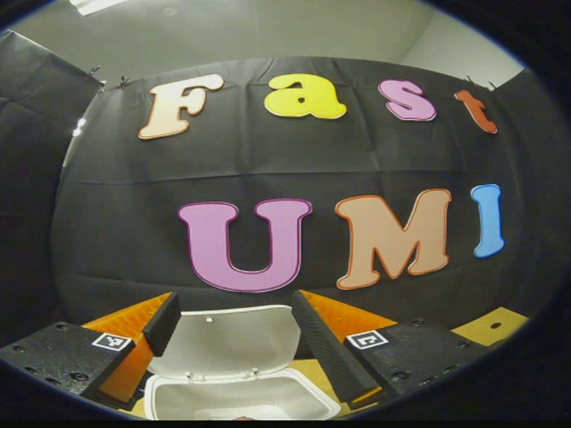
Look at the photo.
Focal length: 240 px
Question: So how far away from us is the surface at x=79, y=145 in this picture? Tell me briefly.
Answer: Looks like 49.7 cm.

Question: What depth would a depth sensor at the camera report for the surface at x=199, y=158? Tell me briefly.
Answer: Looks like 54.5 cm.

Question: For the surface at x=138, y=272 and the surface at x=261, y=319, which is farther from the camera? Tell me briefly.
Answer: The surface at x=138, y=272, I'd say.

